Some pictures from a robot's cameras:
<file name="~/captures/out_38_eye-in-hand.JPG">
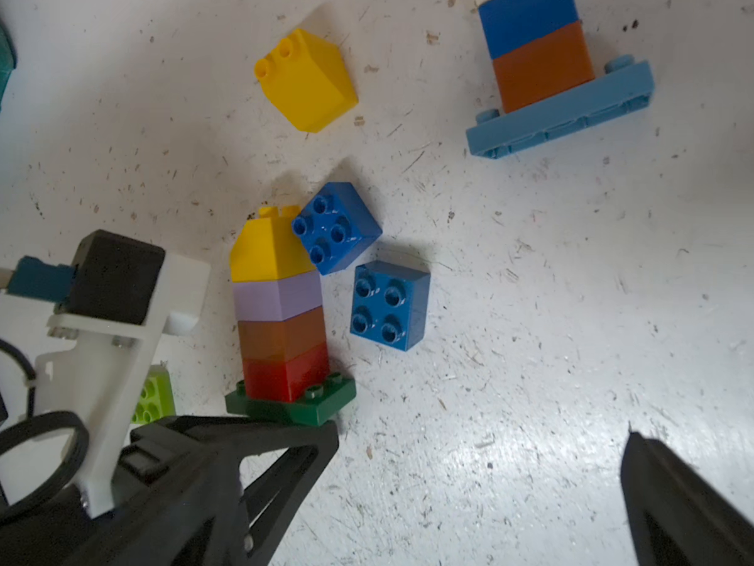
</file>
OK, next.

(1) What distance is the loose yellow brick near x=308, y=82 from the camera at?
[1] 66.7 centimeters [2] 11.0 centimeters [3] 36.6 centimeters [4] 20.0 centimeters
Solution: [4]
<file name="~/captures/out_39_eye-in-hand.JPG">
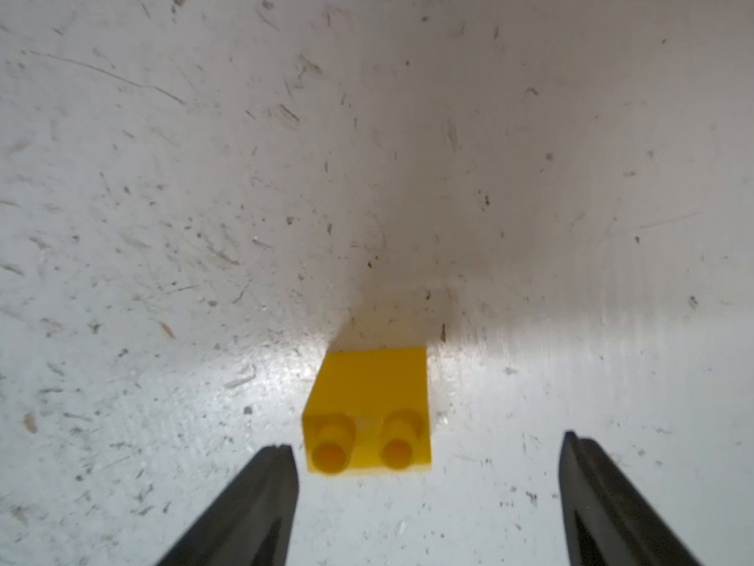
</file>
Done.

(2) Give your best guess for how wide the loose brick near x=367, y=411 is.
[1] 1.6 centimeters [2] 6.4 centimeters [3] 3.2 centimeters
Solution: [3]
